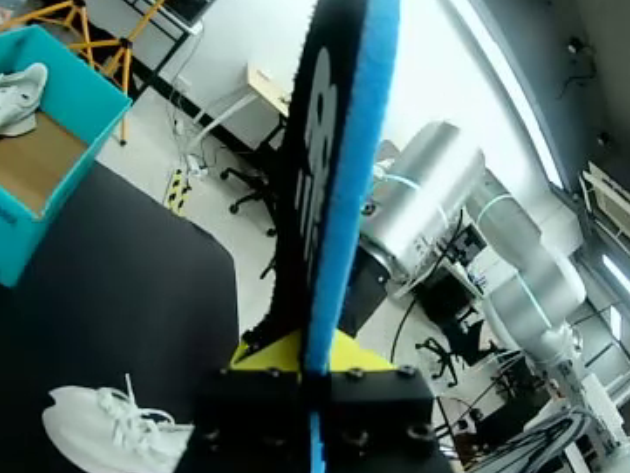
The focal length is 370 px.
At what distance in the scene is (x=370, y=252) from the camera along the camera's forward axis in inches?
14.30

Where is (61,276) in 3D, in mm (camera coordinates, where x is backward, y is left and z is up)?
(-452, 375, -69)

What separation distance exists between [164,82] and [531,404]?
3505mm

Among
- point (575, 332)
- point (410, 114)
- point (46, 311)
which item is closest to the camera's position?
point (46, 311)

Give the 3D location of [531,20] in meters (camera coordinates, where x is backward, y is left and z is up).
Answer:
(-2.814, -2.258, 2.163)

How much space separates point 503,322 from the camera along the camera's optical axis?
551 mm

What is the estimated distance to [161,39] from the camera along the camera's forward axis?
267.4 cm

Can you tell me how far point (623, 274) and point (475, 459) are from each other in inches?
194.39

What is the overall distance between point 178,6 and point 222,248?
2.339 m

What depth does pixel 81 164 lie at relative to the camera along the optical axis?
42.6 centimetres

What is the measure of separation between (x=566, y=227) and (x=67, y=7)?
269.52 inches

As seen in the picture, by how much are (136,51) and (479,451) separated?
3.673m

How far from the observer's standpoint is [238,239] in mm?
2554

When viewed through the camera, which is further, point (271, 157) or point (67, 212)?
point (271, 157)

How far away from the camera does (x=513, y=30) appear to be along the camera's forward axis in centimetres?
288.1

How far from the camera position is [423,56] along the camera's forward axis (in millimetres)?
3215

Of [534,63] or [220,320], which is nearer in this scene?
[220,320]

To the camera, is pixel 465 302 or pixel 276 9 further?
pixel 465 302

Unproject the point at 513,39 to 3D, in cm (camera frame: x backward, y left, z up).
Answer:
(-294.1, -204.4, 194.9)

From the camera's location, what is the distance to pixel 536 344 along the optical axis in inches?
24.62

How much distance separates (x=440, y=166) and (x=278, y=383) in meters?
0.342

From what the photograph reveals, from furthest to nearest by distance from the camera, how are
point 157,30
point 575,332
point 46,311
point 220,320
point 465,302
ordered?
point 465,302, point 157,30, point 575,332, point 220,320, point 46,311

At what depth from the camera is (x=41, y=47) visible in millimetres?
496
